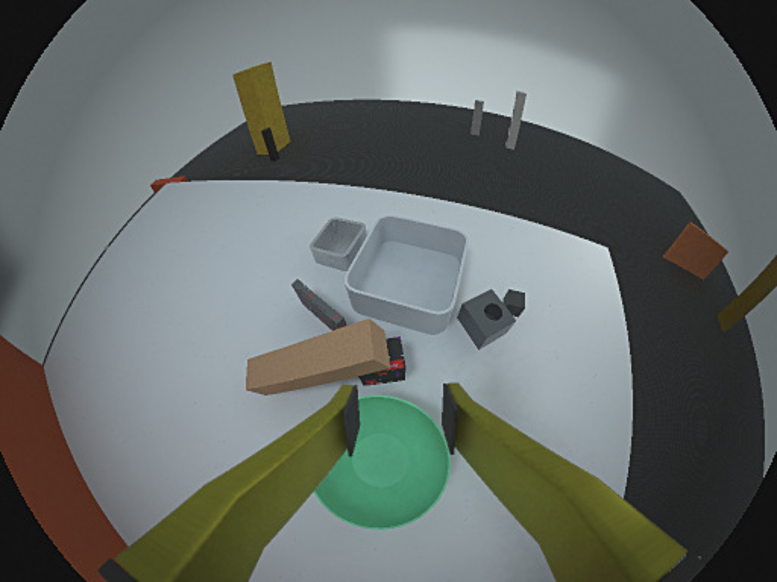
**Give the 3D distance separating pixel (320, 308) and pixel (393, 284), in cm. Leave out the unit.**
16.7

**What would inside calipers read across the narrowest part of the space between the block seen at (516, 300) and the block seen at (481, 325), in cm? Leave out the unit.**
1.9

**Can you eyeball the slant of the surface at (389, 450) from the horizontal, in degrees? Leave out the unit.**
0

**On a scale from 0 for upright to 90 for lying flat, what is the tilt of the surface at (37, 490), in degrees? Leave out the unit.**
0

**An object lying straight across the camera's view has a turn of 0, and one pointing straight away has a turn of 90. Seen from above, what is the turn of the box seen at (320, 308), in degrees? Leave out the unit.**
40

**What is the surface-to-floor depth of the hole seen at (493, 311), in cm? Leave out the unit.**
3.7

